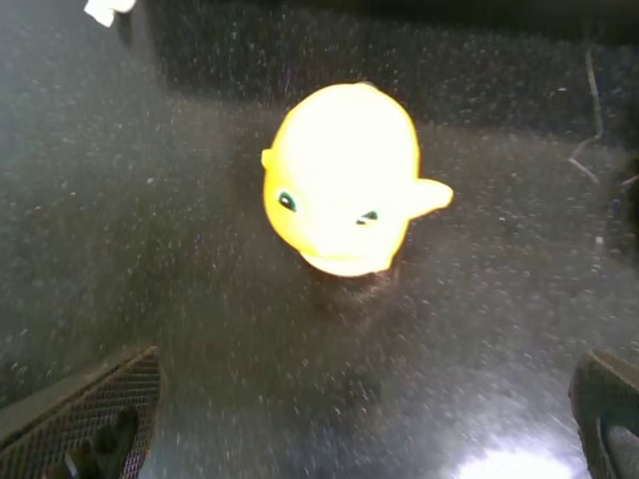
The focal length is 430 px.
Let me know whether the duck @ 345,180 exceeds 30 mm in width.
yes
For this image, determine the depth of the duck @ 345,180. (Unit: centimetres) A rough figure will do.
Approximately 15 cm.
